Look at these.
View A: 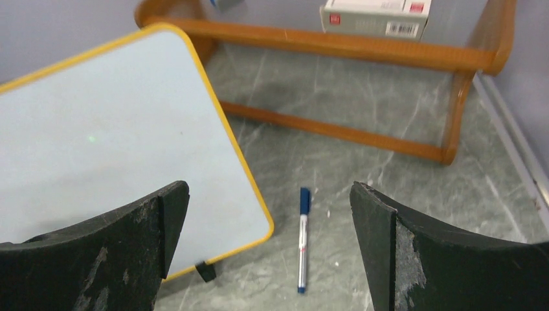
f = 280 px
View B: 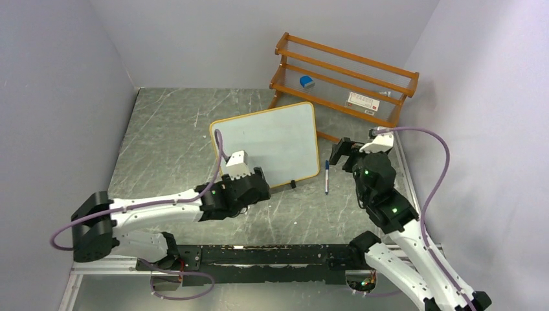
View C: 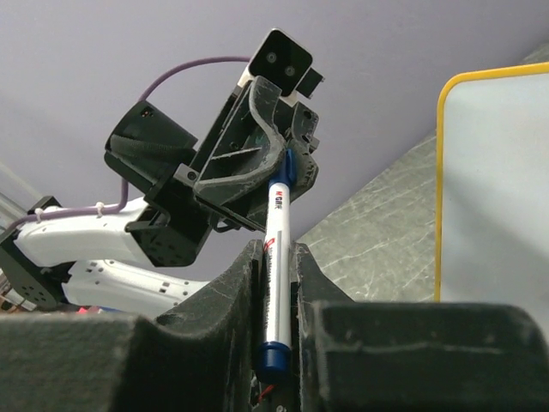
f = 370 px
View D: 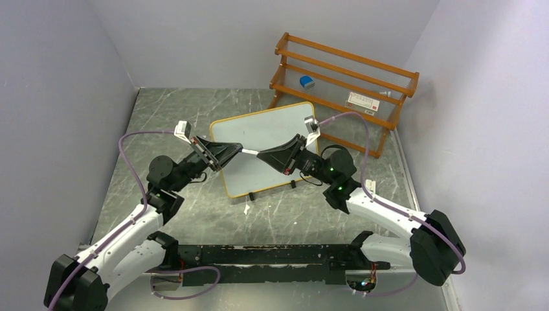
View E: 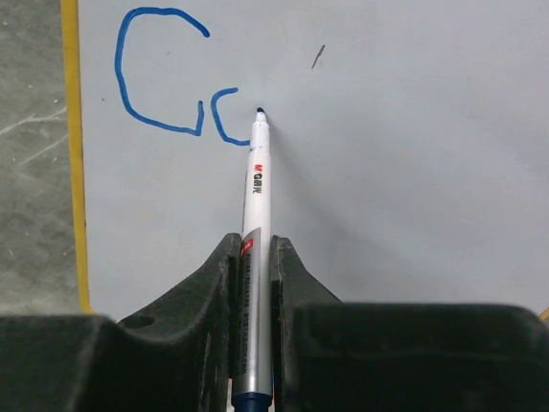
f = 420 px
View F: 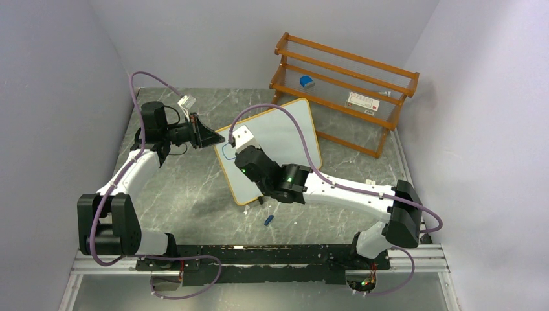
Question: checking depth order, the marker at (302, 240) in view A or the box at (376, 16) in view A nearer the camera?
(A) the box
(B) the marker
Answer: A

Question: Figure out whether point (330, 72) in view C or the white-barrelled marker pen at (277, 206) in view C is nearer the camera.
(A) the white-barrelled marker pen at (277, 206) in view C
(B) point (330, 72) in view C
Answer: A

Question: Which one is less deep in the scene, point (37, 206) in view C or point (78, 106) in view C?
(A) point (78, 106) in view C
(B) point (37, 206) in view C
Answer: B

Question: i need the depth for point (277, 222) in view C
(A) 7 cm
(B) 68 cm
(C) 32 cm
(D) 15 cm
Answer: D

